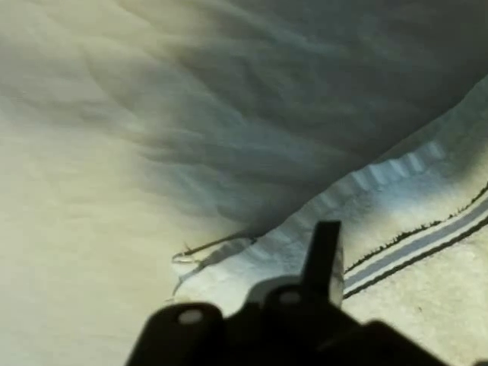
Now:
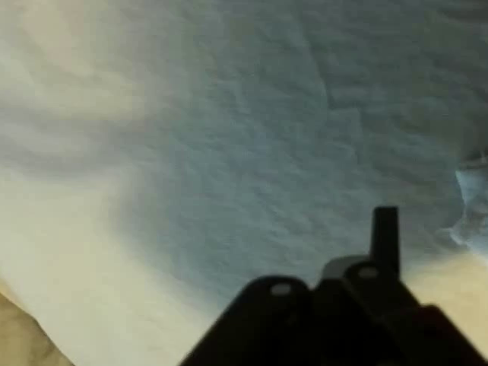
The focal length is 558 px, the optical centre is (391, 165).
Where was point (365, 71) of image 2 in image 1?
[91, 193]
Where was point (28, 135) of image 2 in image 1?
out of view
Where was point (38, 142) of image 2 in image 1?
out of view
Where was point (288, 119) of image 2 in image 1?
[35, 224]
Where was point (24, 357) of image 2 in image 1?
out of view
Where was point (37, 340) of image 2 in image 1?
out of view
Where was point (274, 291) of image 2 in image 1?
on the gripper
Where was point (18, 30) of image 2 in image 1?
out of view
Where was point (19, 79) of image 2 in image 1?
out of view
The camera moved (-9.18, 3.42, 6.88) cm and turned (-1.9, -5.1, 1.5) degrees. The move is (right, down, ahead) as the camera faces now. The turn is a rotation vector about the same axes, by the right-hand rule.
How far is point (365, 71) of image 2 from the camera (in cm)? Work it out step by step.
In image 1: (91, 193)
Lens distortion: small
Corrected for the turn = (91, 193) rotated by (1.9, 5.1, -1.5) degrees = (153, 181)
Disparity in x = 153 - 365 = -212 px
Pixels from centre = 153 - 391 = -238 px
Depth = (focal length × move right - pixels from centre × move ahead) / disparity = (558 × (-9.18) - (-238) × 6.88) / (-212) = (-5122.44 - (-1637.44)) / (-212) = -3485 / (-212) = 16.4 cm
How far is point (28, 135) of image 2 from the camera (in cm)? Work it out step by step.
In image 1: out of view, so can't triangulate
Depth by eye ≈ 18.7 cm
